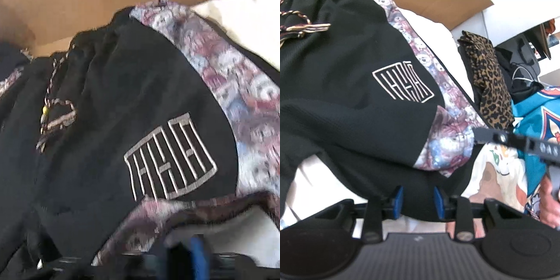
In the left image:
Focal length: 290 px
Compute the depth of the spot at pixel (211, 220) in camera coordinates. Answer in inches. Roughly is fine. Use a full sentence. The estimated depth of the spot at pixel (211, 220) from the camera is 8 in.
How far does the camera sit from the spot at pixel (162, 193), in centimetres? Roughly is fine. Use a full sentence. The distance between the lens and the spot at pixel (162, 193) is 26 cm.
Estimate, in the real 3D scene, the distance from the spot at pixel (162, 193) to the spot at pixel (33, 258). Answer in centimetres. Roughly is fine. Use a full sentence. The distance from the spot at pixel (162, 193) to the spot at pixel (33, 258) is 18 cm.
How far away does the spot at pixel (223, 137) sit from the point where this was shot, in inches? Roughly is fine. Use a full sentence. The depth of the spot at pixel (223, 137) is 10 in.
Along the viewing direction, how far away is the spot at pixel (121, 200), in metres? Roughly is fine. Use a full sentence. The spot at pixel (121, 200) appears at a camera distance of 0.28 m.
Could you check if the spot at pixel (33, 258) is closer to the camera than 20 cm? no
